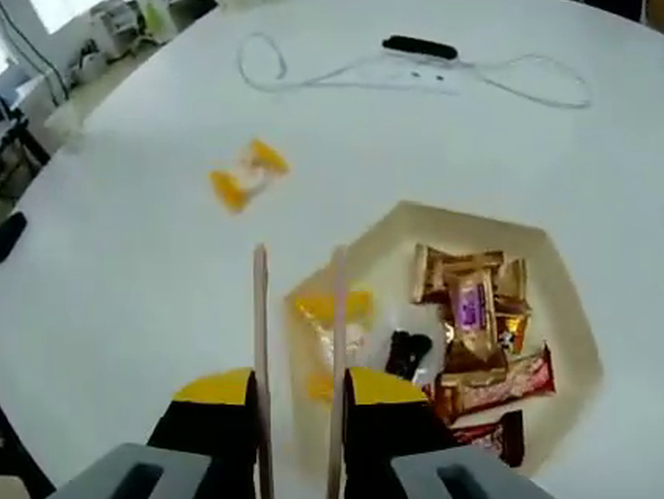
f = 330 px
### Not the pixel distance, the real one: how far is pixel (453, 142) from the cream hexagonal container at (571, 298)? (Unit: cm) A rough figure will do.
About 20 cm.

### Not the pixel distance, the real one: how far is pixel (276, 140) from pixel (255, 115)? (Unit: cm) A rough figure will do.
About 7 cm.

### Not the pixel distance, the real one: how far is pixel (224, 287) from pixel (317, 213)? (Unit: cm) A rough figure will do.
About 10 cm.

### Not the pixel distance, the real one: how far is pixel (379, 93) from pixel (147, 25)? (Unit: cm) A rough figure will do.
About 395 cm.

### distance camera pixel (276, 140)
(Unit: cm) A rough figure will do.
About 36 cm.

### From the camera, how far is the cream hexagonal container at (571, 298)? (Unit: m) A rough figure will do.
About 0.18 m.

